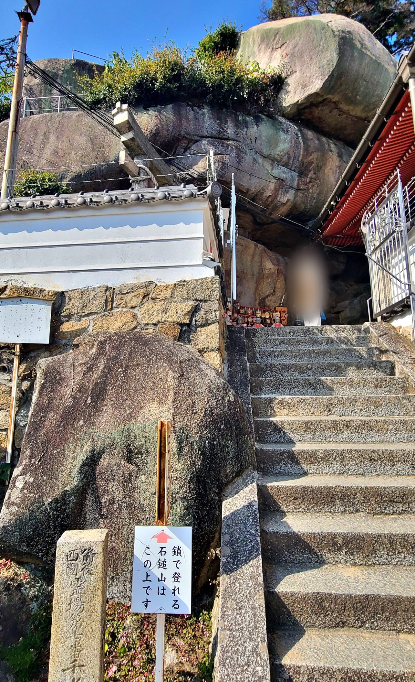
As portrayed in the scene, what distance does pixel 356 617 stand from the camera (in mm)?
2626

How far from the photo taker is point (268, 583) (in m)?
2.76

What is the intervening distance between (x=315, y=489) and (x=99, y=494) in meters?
1.65

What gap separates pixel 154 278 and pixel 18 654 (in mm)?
3698

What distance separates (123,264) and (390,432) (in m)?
3.50

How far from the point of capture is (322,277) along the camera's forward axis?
1416cm

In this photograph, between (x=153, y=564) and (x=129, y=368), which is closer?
(x=153, y=564)

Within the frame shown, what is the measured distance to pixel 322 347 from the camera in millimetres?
5874

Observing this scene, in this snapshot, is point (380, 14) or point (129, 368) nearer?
point (129, 368)

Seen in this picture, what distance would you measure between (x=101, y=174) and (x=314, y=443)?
10792mm

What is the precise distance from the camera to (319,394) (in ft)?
16.1

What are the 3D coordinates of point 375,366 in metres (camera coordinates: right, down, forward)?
(2.06, 0.30, 5.32)

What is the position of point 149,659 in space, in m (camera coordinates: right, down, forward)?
(-0.38, 2.05, 2.84)

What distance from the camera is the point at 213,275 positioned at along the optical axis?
201 inches

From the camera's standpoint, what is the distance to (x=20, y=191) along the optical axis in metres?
9.97

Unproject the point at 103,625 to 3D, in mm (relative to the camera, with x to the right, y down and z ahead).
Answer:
(-563, 1532, 2353)

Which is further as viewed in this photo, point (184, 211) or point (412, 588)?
point (184, 211)

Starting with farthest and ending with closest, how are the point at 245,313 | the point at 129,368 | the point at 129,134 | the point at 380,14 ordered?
1. the point at 380,14
2. the point at 245,313
3. the point at 129,134
4. the point at 129,368

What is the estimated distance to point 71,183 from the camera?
39.5ft

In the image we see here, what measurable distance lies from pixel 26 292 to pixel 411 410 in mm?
4581

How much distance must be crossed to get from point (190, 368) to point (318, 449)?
138 centimetres

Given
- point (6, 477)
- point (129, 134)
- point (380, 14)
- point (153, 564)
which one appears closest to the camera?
point (153, 564)

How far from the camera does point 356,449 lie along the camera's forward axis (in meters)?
3.82
